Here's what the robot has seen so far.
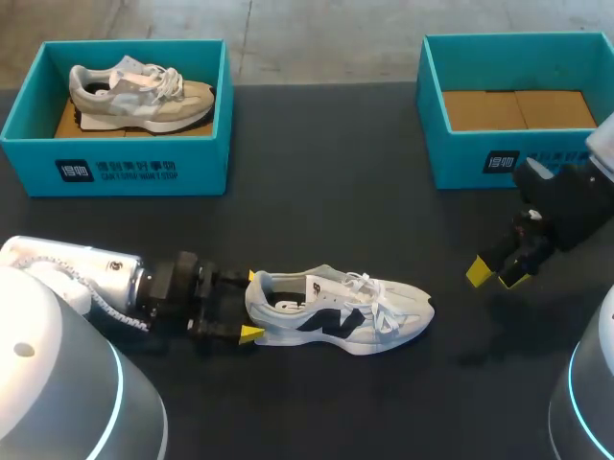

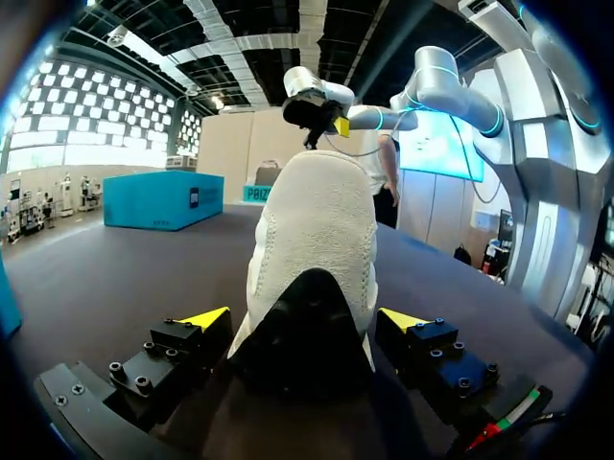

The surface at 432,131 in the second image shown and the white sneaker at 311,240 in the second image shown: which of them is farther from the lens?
the surface at 432,131 in the second image shown
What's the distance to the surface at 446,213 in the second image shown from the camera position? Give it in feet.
about 7 ft
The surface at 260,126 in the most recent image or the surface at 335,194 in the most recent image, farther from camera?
the surface at 260,126 in the most recent image
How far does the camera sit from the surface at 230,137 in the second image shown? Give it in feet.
about 8 ft
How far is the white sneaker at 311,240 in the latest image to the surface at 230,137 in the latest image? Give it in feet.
about 9 ft
